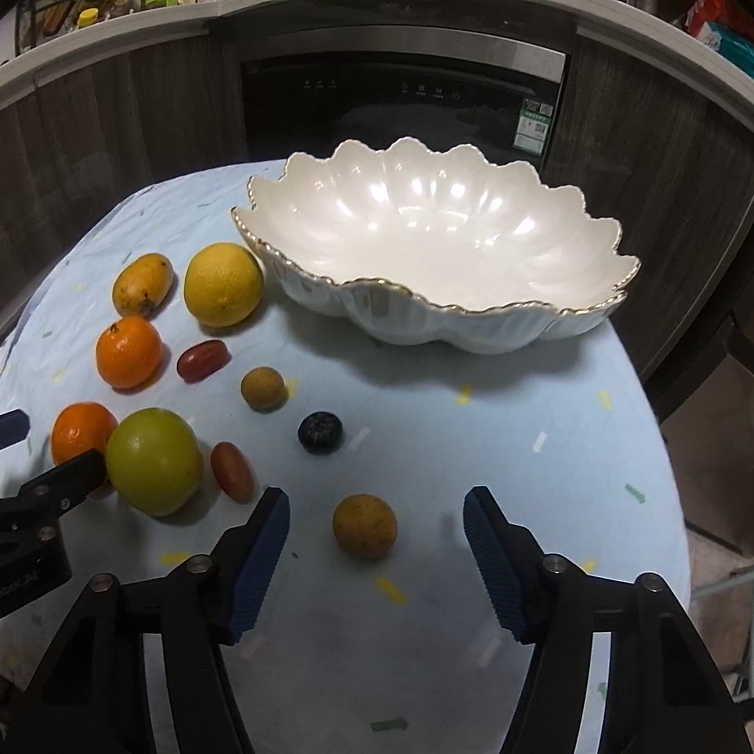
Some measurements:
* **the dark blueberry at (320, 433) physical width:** 2.2 cm.
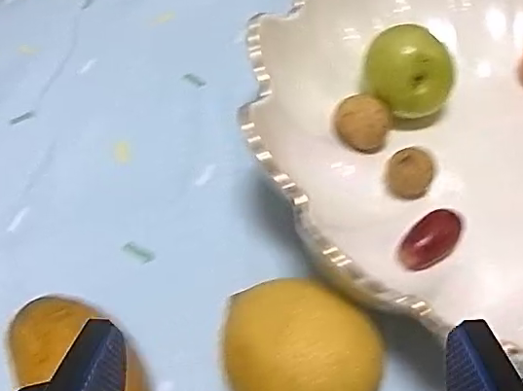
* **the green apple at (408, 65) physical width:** 4.8 cm.
